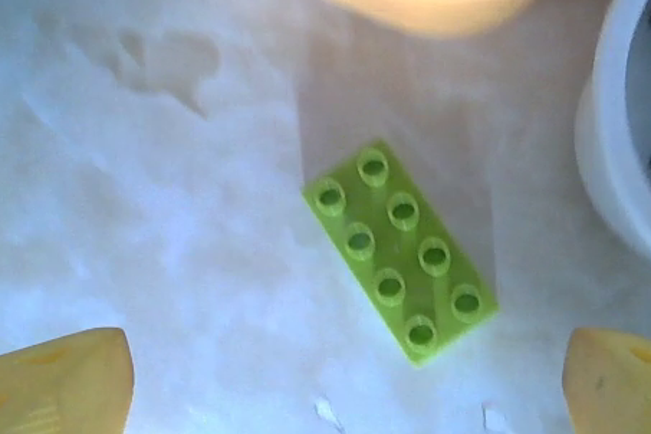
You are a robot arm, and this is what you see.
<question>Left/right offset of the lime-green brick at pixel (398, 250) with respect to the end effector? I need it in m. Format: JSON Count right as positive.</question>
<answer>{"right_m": 0.016}</answer>
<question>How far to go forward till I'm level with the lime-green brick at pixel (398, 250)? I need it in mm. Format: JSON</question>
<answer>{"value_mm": 72}</answer>
